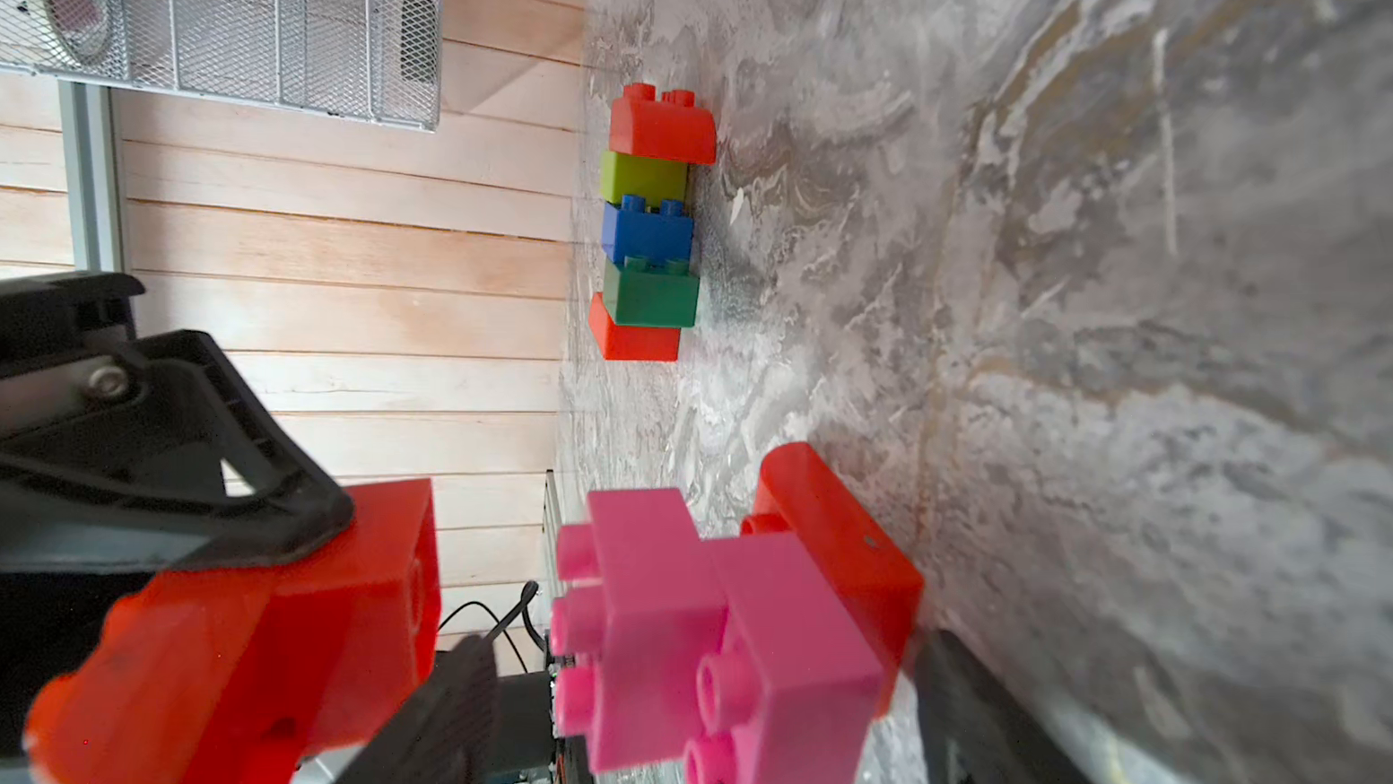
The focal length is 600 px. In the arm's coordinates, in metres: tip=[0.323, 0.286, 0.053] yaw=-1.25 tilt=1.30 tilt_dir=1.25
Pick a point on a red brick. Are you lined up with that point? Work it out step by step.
Red brick: at (835, 542)
Spot straight below the gripper: (714, 668)
Error right in the image ≈ -0.011 m (measured parallel to the ground, though from here the point appears right of the landing spot)
Error up in the image ≈ 0.015 m
Image right, in the arm's axes = (cos(yaw), sin(yaw)) = (cos(-1.25), sin(-1.25)) = (0.315, -0.949)
Image up, in the arm's axes = (-sin(yaw), cos(yaw)) = (0.949, 0.315)
Move = error right × image right + error up × image up = -0.011 × (0.315, -0.949) + 0.015 × (0.949, 0.315) = (0.011, 0.015) m
Goal = tip + move = (0.323, 0.286) + (0.011, 0.015) = (0.334, 0.301) m
Length of the move = √(0.011² + 0.015²) = 0.019 m
Lined up (within 0.02 m)? 0.019 < 0.02, so yes
